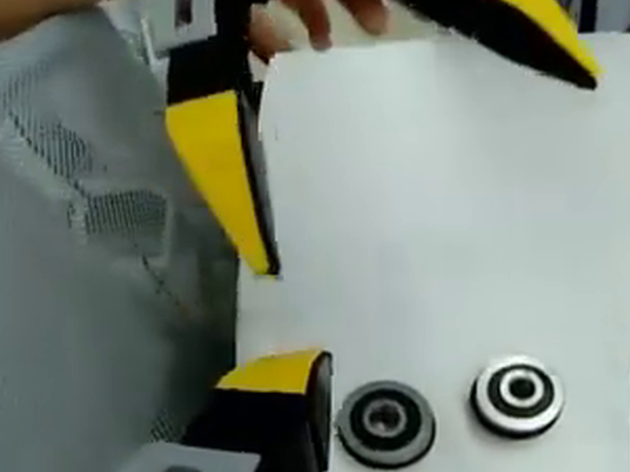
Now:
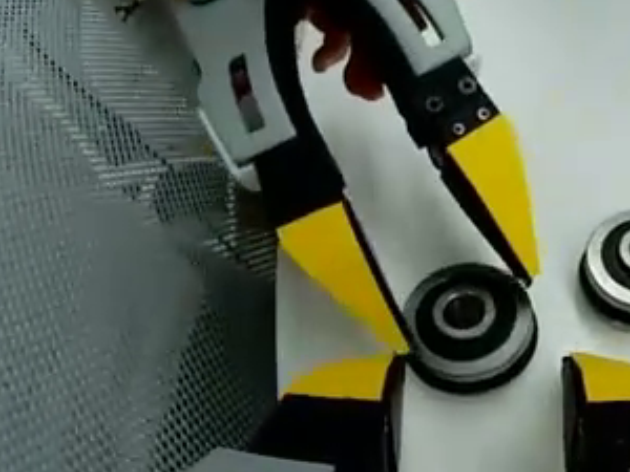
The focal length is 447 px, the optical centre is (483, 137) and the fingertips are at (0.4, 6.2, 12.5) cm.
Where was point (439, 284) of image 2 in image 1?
[369, 393]
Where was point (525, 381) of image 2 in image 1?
[426, 467]
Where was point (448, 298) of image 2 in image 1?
[374, 407]
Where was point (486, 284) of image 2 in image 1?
[401, 399]
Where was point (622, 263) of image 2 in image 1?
[501, 397]
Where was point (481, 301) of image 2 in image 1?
[397, 411]
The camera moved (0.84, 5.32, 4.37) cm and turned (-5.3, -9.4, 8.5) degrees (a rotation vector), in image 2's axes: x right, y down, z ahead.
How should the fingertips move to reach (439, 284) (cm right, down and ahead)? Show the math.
Same point in image 1: (369, 393)
Lens distortion: too large to triangulate
Depth by eye ≈ 14.0 cm
Right of the camera ≈ -1.4 cm
Down from the camera ≈ 4.8 cm
Offset = (right, down, depth) − fingertips = (-1.4, 4.8, 14.0) − (0.4, 6.2, 12.5) = (-1.8, -1.4, 1.5) cm
Between the fingers? maybe
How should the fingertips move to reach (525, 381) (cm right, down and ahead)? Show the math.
Same point in image 1: (426, 467)
Lens distortion: too large to triangulate
Depth by eye ≈ 12.7 cm
Right of the camera ≈ 1.3 cm
Down from the camera ≈ 7.8 cm
Offset = (right, down, depth) − fingertips = (1.3, 7.8, 12.7) − (0.4, 6.2, 12.5) = (0.9, 1.6, 0.2) cm
Between the fingers? maybe
